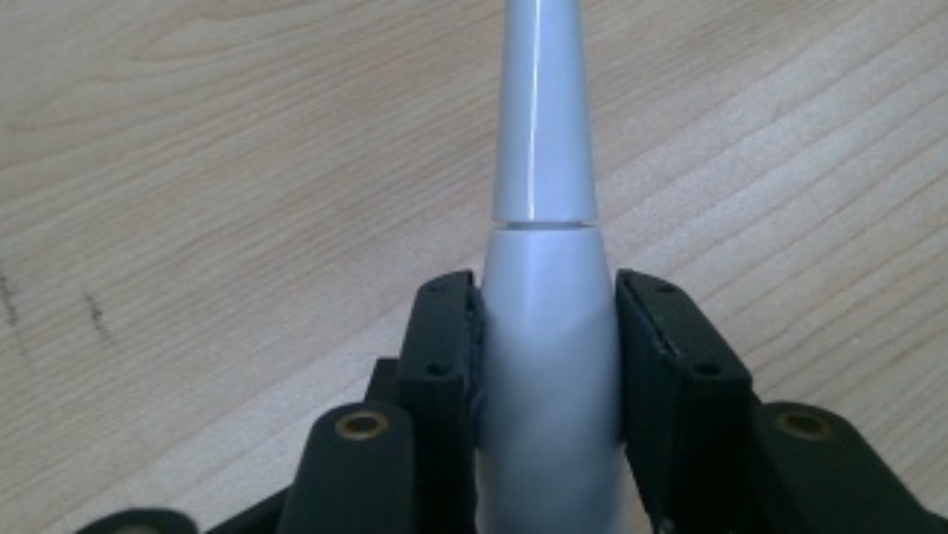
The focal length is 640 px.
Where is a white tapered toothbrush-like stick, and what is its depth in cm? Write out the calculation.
Location: (546, 427)
Edge pixels: (482, 288), (611, 288)
Size in the image = 611 - 482 = 129 px
Physical size ≈ 1.9 cm
Depth = focal length · physical size / size in the image = 640 · 1.9 / 129 = 9.4 cm
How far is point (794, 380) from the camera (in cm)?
14.9
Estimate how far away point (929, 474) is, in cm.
14.3
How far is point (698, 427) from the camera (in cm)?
7.6
